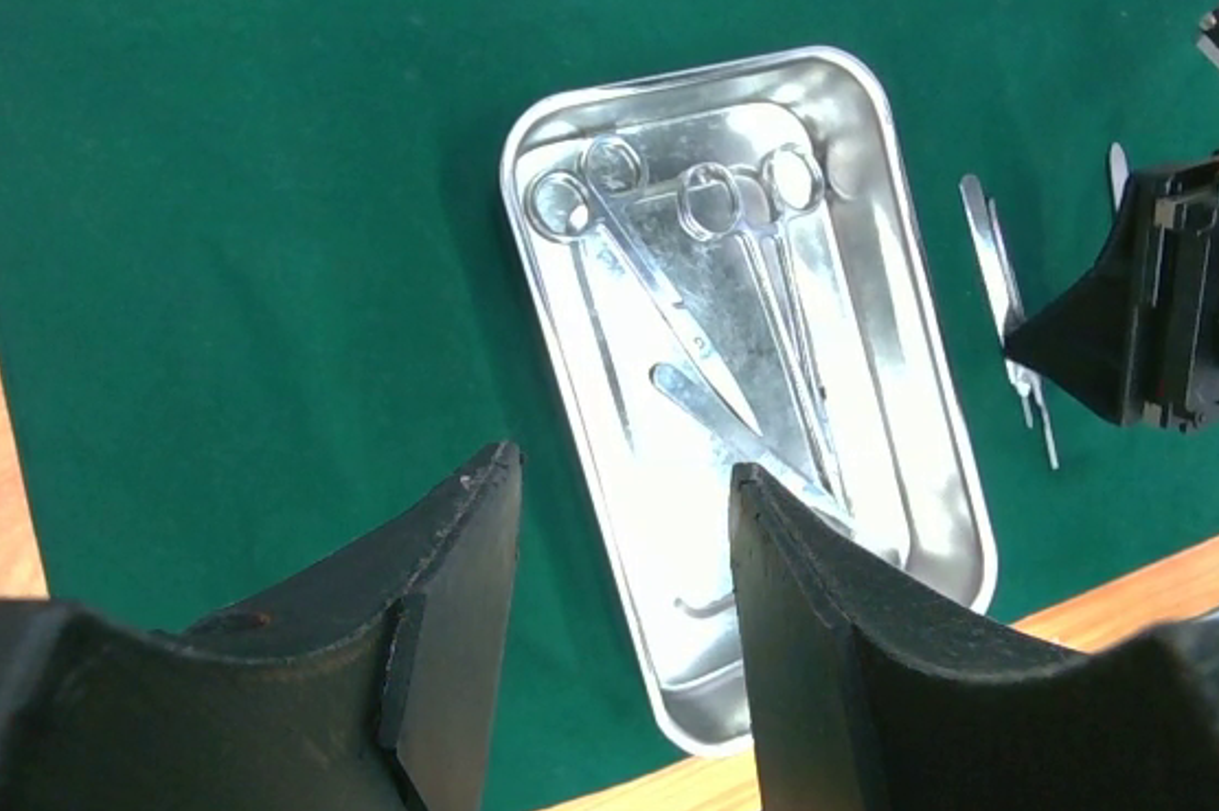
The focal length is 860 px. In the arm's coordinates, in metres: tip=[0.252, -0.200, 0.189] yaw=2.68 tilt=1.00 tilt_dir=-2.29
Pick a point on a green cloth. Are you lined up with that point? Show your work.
Green cloth: pixel (233, 77)
Spot straight below the gripper: (448, 450)
Gap right in the image ~ -0.078 m
Gap up in the image ~ 0.124 m
Image right, in the arm's axes = (cos(yaw), sin(yaw)) = (cos(2.68), sin(2.68)) = (-0.895, 0.445)
Image up, in the arm's axes = (-sin(yaw), cos(yaw)) = (-0.445, -0.895)
Move = gap right * image right + gap up * image up = -0.078 * (-0.895, 0.445) + 0.124 * (-0.445, -0.895) = (0.015, -0.146) m
Target = tip + move = (0.252, -0.200) + (0.015, -0.146) = (0.267, -0.346) m
Distance to move = sqrt(0.015**2 + (-0.146)**2) = 0.147 m
Lined up (within 0.02 m)? 0.147 >= 0.02, so no
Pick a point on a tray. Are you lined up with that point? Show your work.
Tray: pixel (671, 323)
Spot straight below the gripper: (448, 450)
Gap right in the image ~ 0.088 m
Gap up in the image ~ 0.053 m
Image right, in the arm's axes = (cos(yaw), sin(yaw)) = (cos(2.68), sin(2.68)) = (-0.895, 0.445)
Image up, in the arm's axes = (-sin(yaw), cos(yaw)) = (-0.445, -0.895)
Move = gap right * image right + gap up * image up = 0.088 * (-0.895, 0.445) + 0.053 * (-0.445, -0.895) = (-0.102, -0.008) m
Target = tip + move = (0.252, -0.200) + (-0.102, -0.008) = (0.150, -0.208) m
Distance to move = sqrt((-0.102)**2 + (-0.008)**2) = 0.102 m
Lined up (within 0.02 m)? 0.102 >= 0.02, so no
